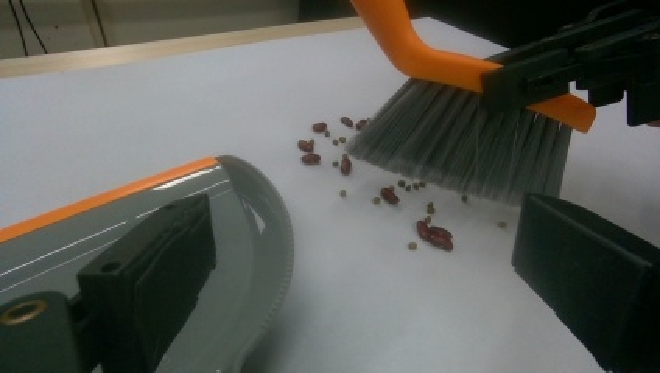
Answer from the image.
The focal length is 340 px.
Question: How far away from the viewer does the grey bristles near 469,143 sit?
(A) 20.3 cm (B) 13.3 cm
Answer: A

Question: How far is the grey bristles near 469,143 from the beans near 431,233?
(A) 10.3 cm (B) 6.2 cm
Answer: B

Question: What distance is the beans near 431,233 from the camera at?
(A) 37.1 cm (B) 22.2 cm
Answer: B

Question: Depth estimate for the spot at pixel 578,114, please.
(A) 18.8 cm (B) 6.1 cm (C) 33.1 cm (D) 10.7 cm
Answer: A

